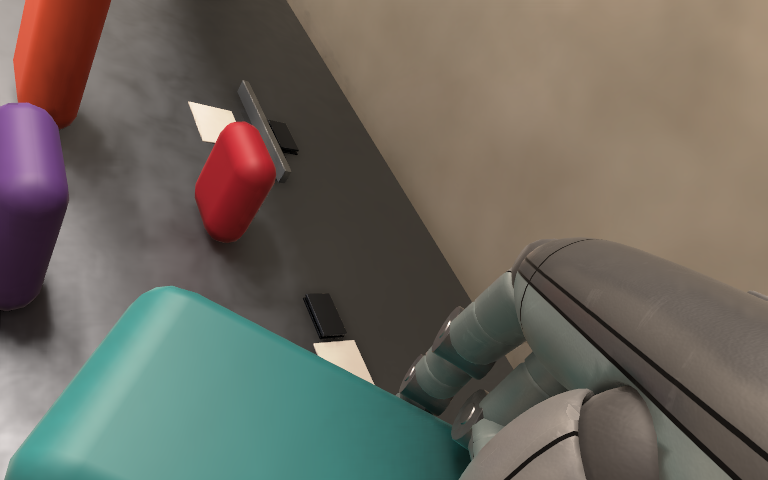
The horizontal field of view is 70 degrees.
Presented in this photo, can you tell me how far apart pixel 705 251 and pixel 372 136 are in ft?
2.323

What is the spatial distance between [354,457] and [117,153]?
61.3cm

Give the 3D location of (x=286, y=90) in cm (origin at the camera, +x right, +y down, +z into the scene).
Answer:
(-18.1, -27.8, 102.6)

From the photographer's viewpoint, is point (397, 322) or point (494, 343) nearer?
point (494, 343)

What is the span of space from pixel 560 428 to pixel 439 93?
1.034 m

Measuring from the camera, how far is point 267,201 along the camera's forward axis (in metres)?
0.766

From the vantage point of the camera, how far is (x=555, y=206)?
2.848 ft

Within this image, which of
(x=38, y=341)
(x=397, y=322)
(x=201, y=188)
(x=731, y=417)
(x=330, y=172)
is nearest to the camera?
(x=731, y=417)

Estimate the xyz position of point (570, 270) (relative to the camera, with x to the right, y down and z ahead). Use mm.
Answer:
(39, 6, 115)

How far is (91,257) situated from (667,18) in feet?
2.558

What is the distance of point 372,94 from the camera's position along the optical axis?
1217 mm

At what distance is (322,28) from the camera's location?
1.376 metres

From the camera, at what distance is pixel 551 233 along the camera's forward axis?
871 millimetres

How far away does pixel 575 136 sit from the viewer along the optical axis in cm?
84.9

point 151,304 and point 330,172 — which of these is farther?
point 330,172

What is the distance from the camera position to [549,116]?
0.885 m

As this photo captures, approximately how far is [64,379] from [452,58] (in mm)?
846

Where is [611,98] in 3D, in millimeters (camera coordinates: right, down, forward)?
(334, -207, 810)

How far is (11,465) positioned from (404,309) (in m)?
0.644

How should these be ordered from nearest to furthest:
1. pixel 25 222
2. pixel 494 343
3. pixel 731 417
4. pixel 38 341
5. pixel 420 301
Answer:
pixel 731 417
pixel 494 343
pixel 25 222
pixel 38 341
pixel 420 301

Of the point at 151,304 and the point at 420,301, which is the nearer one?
the point at 151,304

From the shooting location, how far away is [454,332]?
181mm

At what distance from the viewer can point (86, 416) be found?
0.463 ft
